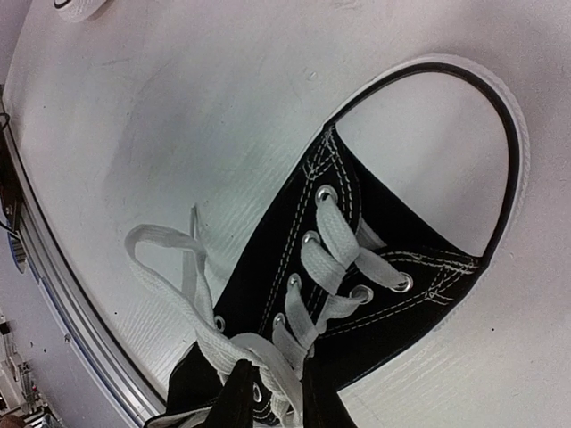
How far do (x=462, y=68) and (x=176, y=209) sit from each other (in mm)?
170

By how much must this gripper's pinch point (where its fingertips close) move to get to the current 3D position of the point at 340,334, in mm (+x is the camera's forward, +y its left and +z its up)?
(27, -23, 1)

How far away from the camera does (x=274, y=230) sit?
0.12 metres

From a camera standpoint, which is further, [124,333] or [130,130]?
[124,333]

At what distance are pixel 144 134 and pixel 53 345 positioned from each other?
0.37m

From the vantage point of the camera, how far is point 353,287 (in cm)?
10.9

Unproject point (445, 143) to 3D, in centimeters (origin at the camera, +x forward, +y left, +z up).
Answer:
(8.2, -5.0, 2.2)

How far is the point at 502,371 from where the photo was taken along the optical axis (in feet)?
0.37

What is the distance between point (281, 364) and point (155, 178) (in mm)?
145

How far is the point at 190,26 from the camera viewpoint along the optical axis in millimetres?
164

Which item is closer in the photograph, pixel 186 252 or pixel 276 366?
pixel 276 366

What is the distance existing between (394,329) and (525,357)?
0.265 ft

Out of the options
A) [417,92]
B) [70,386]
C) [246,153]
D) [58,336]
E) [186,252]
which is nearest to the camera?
[417,92]

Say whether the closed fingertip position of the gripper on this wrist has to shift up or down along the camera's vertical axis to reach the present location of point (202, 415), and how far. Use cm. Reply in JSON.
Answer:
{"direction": "down", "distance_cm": 6.3}

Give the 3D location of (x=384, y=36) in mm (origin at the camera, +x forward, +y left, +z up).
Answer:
(118, -48, 81)

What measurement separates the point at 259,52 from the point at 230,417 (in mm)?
159

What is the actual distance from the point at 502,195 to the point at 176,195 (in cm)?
17.2

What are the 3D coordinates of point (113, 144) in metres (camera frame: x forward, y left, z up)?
(0.210, 0.127, 0.054)

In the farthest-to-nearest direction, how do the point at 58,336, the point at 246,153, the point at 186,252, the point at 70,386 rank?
the point at 70,386 → the point at 58,336 → the point at 186,252 → the point at 246,153

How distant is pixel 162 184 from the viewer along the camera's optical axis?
19.0cm

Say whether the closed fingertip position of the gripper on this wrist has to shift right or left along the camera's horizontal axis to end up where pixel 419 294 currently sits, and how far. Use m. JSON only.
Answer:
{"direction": "right", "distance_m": 0.048}

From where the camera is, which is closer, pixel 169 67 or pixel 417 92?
pixel 417 92

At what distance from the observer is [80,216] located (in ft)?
0.82

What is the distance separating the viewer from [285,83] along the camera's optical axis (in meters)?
0.14

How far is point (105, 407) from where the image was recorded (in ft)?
0.93

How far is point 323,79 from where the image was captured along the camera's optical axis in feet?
0.44

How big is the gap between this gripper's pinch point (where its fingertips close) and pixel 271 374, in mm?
12
